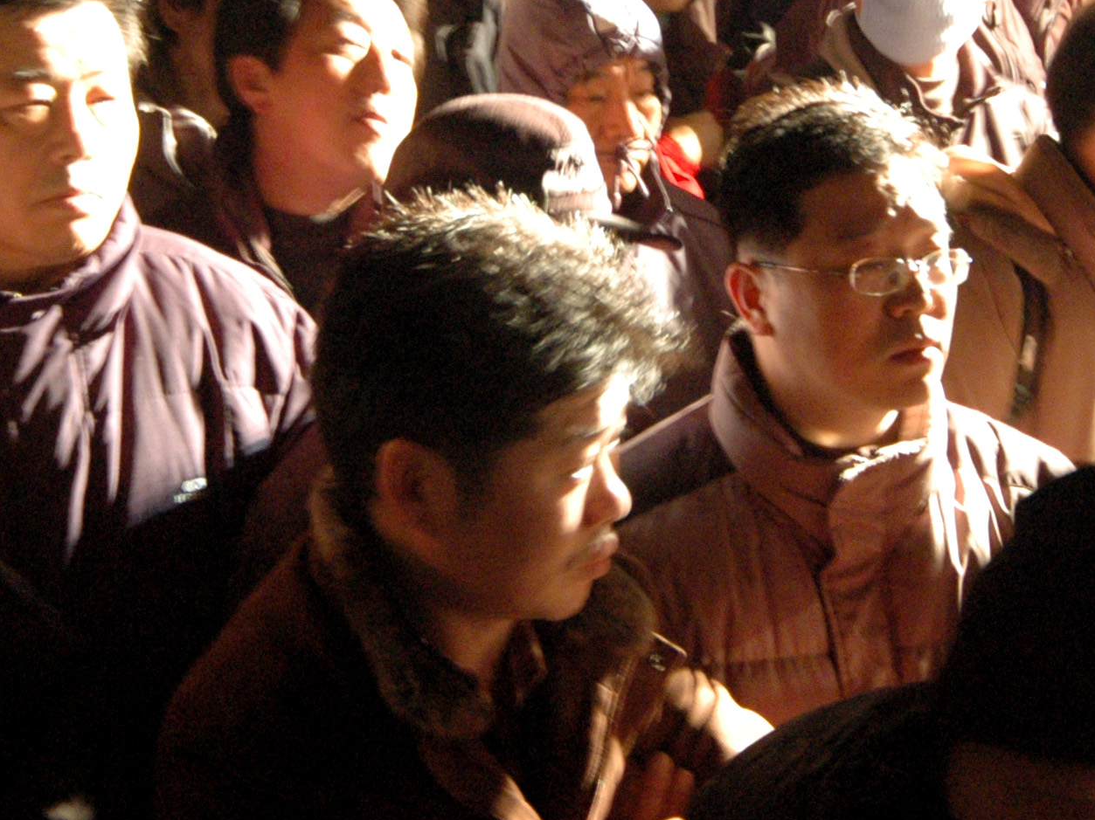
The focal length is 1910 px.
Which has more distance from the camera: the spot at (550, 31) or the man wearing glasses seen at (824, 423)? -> My answer is the spot at (550, 31).
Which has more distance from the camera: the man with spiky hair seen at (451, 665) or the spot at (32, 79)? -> My answer is the spot at (32, 79).
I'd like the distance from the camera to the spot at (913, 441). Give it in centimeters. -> Its depth is about 177.0 centimeters.
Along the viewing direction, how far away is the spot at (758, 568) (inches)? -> 69.1 inches.
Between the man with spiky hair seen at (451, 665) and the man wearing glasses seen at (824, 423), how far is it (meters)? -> Roughly 0.462 meters.
